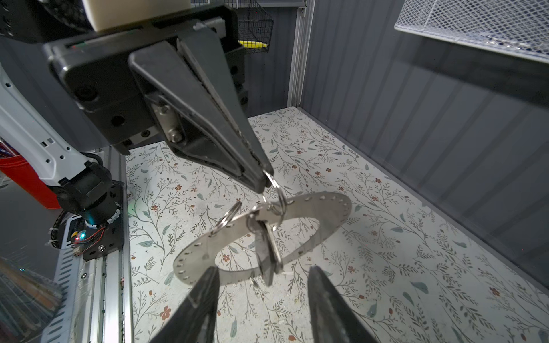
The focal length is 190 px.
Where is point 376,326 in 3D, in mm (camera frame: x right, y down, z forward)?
(197, 261, 336)

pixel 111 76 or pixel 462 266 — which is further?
pixel 462 266

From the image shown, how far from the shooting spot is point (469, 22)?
0.309 meters

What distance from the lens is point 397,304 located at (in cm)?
35.9

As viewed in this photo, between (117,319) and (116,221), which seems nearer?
(117,319)

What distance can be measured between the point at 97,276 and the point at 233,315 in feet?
0.925

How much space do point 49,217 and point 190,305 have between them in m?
0.646

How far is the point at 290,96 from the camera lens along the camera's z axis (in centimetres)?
92.1

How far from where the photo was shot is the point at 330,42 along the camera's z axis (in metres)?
0.688

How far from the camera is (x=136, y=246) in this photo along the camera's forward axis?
425 mm

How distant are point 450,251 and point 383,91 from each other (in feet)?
1.376

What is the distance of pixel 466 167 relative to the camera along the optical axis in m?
0.459

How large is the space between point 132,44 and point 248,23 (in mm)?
674

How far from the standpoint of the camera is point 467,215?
487mm

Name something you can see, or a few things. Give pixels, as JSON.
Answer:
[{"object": "black key", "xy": [267, 252]}, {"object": "keyring", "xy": [321, 204]}]

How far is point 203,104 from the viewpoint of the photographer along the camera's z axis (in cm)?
8.9

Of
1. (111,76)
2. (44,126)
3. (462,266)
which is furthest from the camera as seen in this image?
(462,266)

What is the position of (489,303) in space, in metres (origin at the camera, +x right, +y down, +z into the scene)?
(0.425, 0.240, 0.364)
